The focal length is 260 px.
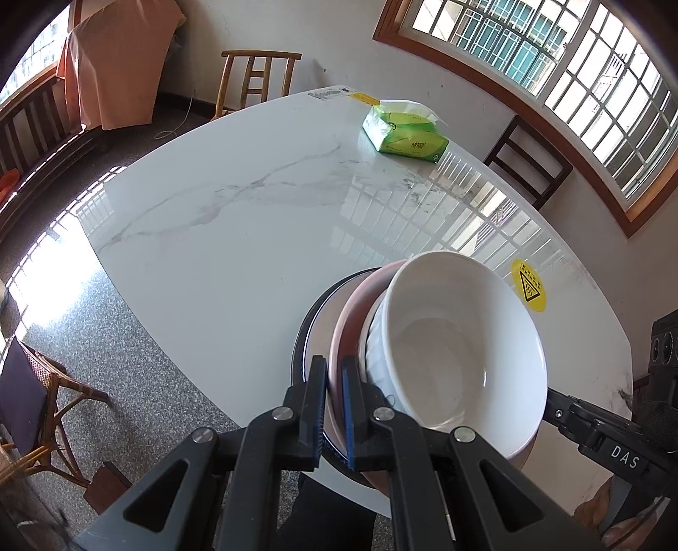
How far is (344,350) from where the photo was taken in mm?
116

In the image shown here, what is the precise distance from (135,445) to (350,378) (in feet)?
3.246

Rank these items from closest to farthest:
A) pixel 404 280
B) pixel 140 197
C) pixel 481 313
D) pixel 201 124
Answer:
1. pixel 404 280
2. pixel 481 313
3. pixel 140 197
4. pixel 201 124

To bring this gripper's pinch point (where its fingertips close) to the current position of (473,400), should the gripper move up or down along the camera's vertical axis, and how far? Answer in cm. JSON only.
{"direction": "down", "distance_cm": 3.3}

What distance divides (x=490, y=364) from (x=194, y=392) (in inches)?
34.84

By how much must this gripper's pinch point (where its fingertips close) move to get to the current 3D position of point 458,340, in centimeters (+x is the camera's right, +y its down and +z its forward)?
(8.0, -0.4, 2.0)

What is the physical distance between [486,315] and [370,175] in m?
0.277

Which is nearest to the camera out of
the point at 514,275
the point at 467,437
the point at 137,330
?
the point at 467,437

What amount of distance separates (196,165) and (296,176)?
14.2 cm

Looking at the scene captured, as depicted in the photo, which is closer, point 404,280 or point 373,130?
point 404,280

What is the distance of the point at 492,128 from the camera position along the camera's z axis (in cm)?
77.1

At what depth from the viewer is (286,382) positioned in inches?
7.74

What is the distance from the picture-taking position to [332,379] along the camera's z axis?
4.22 inches

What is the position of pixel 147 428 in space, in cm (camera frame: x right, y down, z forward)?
(-64.5, 46.8, 63.3)

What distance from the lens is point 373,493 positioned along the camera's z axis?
0.165m

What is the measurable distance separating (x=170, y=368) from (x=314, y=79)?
1446 mm

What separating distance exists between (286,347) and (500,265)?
0.325 m

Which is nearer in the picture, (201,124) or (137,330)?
(137,330)

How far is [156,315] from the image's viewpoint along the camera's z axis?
19.2cm

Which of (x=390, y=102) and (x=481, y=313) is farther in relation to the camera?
(x=390, y=102)

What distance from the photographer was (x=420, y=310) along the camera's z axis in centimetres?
14.6

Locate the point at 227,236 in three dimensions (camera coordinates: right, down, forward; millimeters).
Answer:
(-109, -58, 245)

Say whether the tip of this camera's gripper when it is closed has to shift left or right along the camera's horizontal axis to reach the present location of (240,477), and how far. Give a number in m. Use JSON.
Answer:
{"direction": "left", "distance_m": 0.023}

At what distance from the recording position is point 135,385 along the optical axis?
0.686 m

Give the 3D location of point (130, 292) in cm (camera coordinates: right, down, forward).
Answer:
(-19.5, -0.1, 19.2)

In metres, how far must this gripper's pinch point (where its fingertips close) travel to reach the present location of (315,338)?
0.050

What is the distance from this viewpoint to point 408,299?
138 millimetres
